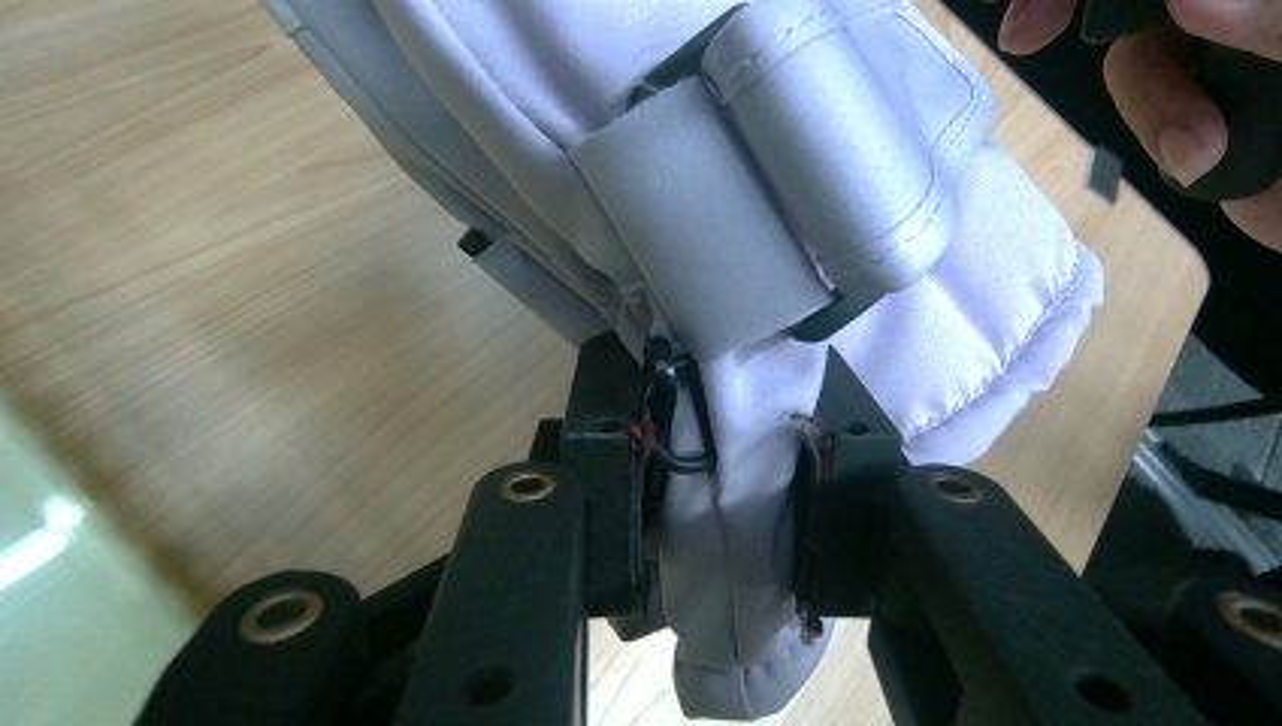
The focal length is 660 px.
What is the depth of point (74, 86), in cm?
23.7
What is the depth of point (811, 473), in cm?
7.9
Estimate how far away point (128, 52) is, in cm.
24.9
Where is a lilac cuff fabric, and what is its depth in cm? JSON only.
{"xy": [748, 500], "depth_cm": 8.4}
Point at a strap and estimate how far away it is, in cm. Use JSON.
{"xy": [696, 213], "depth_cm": 7.6}
